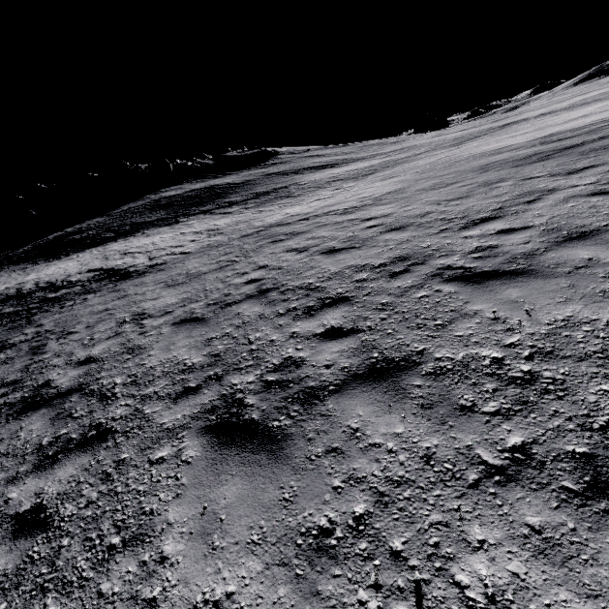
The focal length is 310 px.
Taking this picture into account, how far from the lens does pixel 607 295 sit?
3513mm

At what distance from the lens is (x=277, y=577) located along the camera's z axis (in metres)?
2.14

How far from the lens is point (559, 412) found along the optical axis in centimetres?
250

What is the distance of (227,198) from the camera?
121 ft

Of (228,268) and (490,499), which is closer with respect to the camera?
(490,499)

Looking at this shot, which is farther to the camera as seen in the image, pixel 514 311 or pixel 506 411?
pixel 514 311

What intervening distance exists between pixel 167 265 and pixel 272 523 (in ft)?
46.3

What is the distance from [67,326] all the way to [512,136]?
26.9m

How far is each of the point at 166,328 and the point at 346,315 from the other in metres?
4.34

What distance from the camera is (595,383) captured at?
2618mm

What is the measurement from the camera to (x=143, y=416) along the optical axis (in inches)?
170

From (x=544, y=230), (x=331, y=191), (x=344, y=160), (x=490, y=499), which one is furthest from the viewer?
(x=344, y=160)

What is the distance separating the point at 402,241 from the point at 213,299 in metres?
4.82

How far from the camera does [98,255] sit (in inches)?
945

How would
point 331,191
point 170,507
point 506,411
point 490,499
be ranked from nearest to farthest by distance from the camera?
point 490,499
point 506,411
point 170,507
point 331,191

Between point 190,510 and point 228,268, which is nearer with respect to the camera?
point 190,510

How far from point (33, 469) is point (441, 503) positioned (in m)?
5.04

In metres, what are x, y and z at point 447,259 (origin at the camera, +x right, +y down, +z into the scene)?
(2.60, -0.82, 5.62)

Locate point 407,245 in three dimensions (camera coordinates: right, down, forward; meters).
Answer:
(2.30, -1.33, 6.93)

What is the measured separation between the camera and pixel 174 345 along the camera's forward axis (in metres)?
6.08

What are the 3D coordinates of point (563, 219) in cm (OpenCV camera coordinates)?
(472, -156, 562)

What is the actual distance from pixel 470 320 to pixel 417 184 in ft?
39.3

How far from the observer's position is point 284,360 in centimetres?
441
